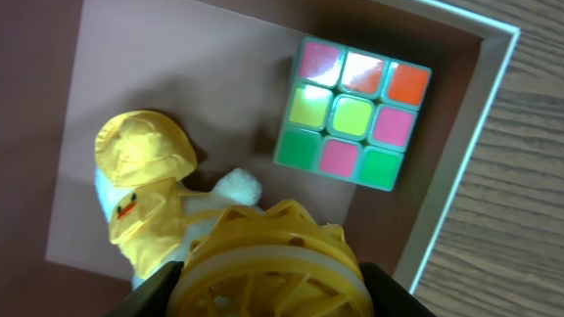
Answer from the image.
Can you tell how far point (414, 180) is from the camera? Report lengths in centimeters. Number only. 13.7
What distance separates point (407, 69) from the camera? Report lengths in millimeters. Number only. 138
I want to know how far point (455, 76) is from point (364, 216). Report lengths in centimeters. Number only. 8.4
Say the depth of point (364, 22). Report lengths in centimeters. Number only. 14.3
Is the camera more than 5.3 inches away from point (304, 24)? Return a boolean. True
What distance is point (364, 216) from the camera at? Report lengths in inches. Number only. 7.0
